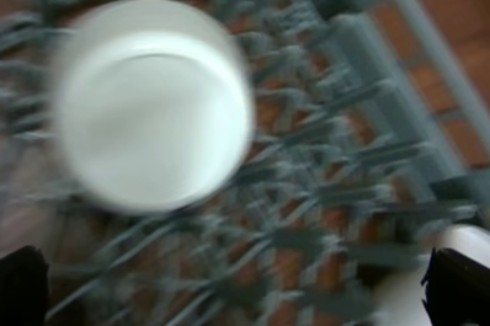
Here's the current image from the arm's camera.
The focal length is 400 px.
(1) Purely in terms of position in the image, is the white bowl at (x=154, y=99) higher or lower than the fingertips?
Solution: Higher.
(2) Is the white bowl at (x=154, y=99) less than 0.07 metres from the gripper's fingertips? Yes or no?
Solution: No.
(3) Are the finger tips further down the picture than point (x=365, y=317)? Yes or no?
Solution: No.
